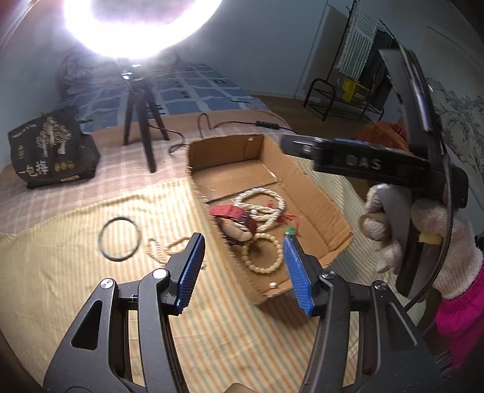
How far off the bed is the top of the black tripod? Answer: 155 mm
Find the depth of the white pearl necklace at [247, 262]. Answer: 231 mm
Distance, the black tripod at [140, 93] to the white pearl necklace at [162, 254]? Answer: 269 mm
